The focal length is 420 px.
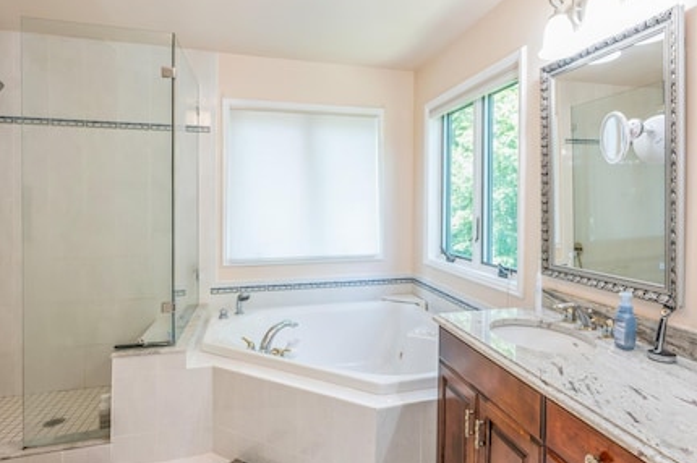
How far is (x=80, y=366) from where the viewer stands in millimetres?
2626

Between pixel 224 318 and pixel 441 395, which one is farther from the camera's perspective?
pixel 224 318

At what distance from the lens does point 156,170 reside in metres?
2.59

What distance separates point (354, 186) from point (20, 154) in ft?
6.94

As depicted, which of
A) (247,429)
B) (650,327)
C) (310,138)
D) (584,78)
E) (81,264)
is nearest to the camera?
(650,327)

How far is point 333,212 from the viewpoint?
321cm

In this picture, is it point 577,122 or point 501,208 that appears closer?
point 577,122

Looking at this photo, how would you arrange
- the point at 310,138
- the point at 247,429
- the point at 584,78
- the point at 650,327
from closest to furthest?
the point at 650,327 < the point at 584,78 < the point at 247,429 < the point at 310,138

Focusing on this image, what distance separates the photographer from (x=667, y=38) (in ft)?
3.89

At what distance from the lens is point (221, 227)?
3.05 m

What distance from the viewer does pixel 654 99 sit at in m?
1.25

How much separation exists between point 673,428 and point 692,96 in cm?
93

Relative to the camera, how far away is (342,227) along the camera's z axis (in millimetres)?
3229

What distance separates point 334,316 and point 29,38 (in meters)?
2.36

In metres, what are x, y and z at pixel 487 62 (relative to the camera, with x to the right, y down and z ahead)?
(0.76, -0.92, 2.21)

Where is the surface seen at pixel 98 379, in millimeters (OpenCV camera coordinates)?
(-1418, 846, 2608)

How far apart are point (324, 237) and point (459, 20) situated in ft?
5.64

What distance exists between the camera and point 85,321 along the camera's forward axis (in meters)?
2.59

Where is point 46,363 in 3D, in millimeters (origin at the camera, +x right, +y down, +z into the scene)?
(-1644, 722, 2527)

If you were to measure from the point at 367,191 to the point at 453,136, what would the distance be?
771mm

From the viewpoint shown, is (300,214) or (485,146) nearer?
(485,146)

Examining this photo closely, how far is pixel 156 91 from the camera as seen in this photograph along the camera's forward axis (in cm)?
258

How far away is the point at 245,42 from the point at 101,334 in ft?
6.47
